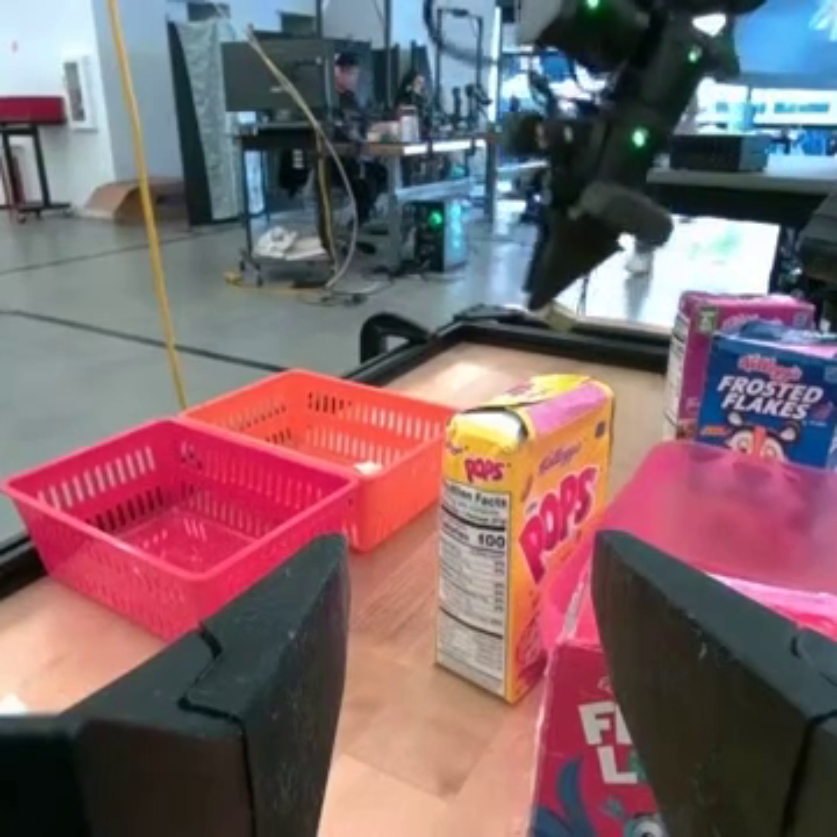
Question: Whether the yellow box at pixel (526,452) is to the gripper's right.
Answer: Yes

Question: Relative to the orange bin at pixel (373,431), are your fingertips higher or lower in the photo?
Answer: Lower

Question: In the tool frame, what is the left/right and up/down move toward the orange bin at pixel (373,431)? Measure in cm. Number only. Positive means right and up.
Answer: [-2.8, -12.0]

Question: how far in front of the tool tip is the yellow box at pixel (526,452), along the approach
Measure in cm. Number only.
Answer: 16.0

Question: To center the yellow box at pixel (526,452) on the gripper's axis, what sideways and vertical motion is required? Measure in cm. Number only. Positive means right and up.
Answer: [3.7, -4.8]

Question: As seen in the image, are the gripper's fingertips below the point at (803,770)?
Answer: No

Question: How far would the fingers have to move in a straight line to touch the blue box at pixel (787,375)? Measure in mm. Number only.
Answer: 339

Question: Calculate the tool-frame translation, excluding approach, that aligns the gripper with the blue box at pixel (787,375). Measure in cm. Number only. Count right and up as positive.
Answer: [19.0, -5.2]

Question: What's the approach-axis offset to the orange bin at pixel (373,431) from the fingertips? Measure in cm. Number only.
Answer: 37.6

